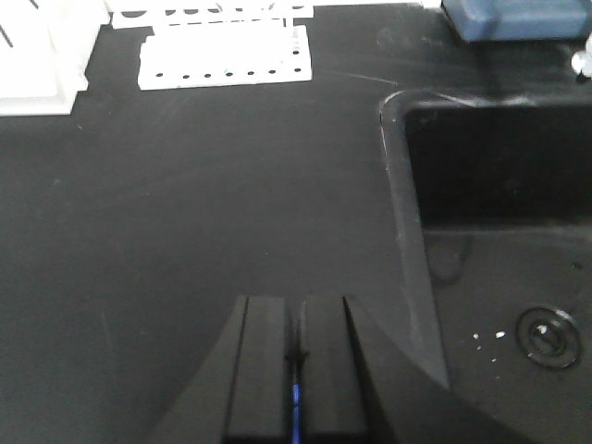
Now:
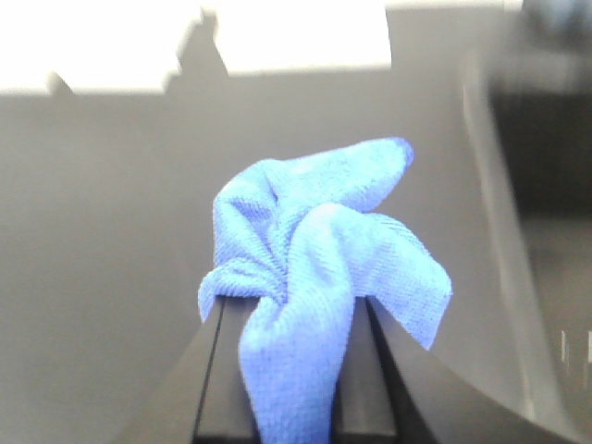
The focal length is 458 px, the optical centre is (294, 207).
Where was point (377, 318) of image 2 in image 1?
on the gripper
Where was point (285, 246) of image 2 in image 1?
out of view
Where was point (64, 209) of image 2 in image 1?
out of view
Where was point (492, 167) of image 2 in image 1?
[409, 189]
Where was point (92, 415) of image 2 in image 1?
out of view
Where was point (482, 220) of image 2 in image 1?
[398, 250]
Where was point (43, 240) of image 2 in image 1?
out of view
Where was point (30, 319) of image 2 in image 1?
out of view
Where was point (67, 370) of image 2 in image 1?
out of view
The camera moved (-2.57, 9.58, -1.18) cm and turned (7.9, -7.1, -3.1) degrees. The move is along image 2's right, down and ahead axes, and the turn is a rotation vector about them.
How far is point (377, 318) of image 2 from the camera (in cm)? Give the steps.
Match in image 1: it moves with the camera, so can't triangulate
Depth ≈ 10.4 cm
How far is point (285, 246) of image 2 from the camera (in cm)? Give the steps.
Match in image 1: out of view, so can't triangulate
Depth ≈ 11.1 cm
